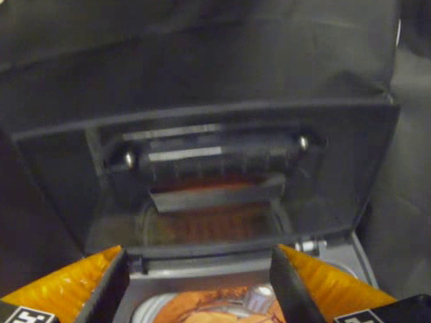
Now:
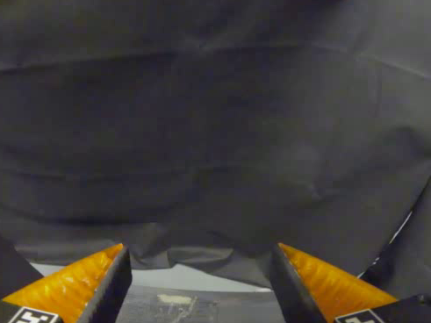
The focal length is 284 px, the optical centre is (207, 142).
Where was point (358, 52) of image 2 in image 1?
[290, 17]
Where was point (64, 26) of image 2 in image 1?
[50, 28]
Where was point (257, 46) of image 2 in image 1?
[205, 24]
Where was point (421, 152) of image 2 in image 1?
[364, 90]
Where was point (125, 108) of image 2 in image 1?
[107, 89]
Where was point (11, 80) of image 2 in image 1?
[8, 79]
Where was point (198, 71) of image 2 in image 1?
[161, 50]
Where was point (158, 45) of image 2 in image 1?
[126, 33]
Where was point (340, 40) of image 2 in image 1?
[272, 10]
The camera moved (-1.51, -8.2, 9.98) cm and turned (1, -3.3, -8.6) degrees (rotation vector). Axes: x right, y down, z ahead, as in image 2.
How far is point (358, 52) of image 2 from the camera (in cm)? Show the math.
Match in image 1: (290, 17)
Lens distortion: too large to triangulate
Depth by eye ≈ 42.1 cm
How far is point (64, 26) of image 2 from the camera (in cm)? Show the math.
Match in image 1: (50, 28)
Lens distortion: too large to triangulate
Depth by eye ≈ 37.8 cm
